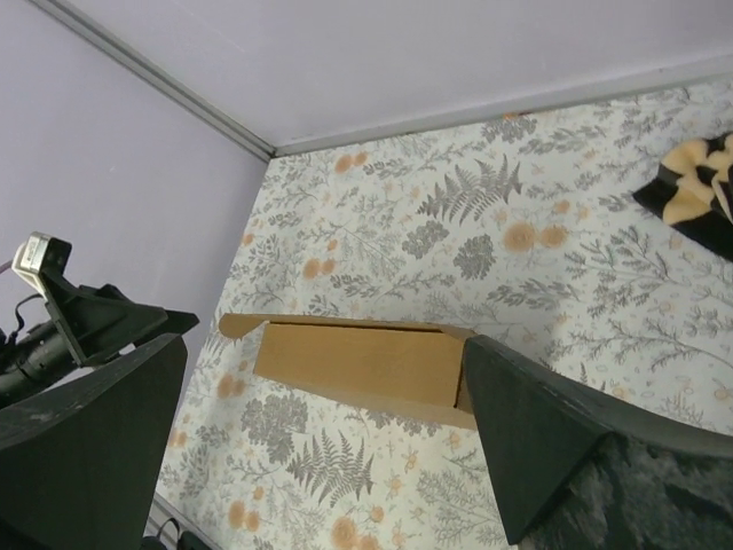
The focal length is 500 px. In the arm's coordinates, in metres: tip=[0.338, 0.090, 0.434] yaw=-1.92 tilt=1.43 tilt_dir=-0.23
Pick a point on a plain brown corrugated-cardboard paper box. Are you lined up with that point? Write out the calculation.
Plain brown corrugated-cardboard paper box: at (380, 366)
Spot straight below the gripper: (653, 482)
Error right in the picture: about -0.153 m
Error up in the picture: about 0.094 m
Picture right, in the arm's axes = (cos(yaw), sin(yaw)) = (cos(-1.92), sin(-1.92)) = (-0.342, -0.940)
Picture up, in the arm's axes = (-sin(yaw), cos(yaw)) = (0.940, -0.342)
Move = error right * picture right + error up * picture up = -0.153 * (-0.342, -0.940) + 0.094 * (0.940, -0.342) = (0.141, 0.112) m
Goal = tip + move = (0.338, 0.090) + (0.141, 0.112) = (0.479, 0.202) m
Length of the move = sqrt(0.141^2 + 0.112^2) = 0.180 m
Lined up (within 0.02 m)? 0.180 >= 0.02, so no
